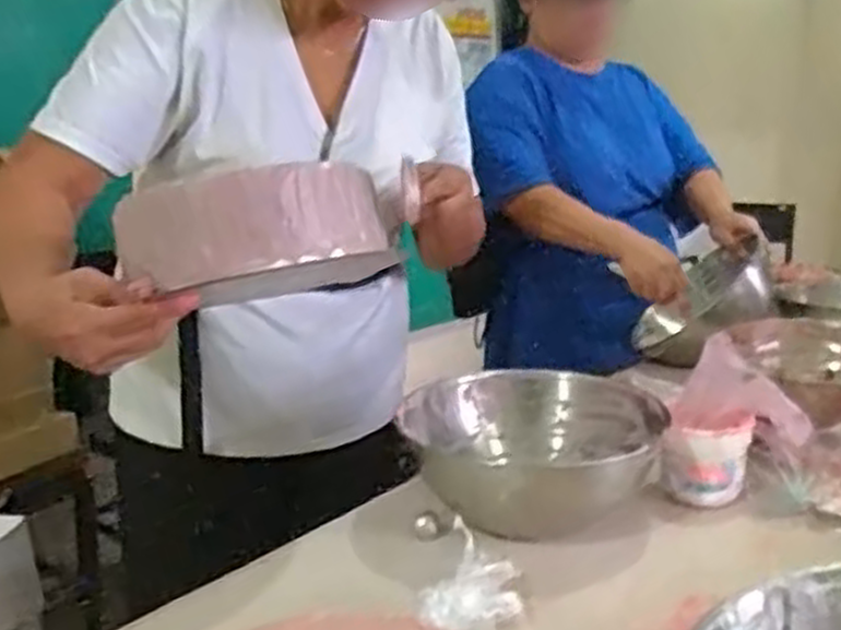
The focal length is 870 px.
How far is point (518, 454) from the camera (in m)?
0.760
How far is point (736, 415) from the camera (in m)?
0.778
